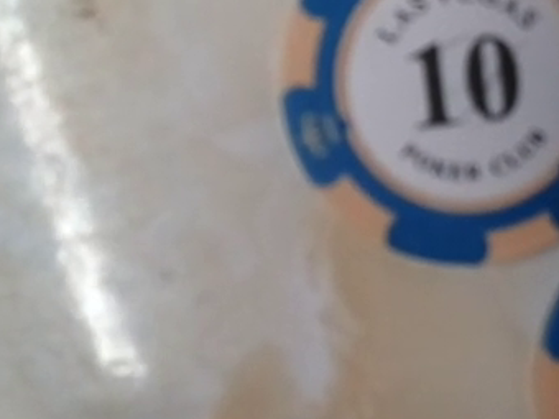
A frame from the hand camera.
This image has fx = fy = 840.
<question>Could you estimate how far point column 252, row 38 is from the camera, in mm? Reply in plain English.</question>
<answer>Seen from the camera, point column 252, row 38 lies at a depth of 92 mm.</answer>
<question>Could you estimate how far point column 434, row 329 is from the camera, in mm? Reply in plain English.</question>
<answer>Seen from the camera, point column 434, row 329 lies at a depth of 92 mm.</answer>
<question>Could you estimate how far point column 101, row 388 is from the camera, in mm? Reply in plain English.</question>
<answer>Seen from the camera, point column 101, row 388 lies at a depth of 97 mm.</answer>
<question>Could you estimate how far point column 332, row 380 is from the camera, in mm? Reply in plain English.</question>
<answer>Seen from the camera, point column 332, row 380 lies at a depth of 94 mm.</answer>
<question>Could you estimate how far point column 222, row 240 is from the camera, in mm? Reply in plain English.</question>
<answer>Seen from the camera, point column 222, row 240 lies at a depth of 94 mm.</answer>
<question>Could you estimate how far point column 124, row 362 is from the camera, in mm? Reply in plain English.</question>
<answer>Seen from the camera, point column 124, row 362 lies at a depth of 97 mm.</answer>
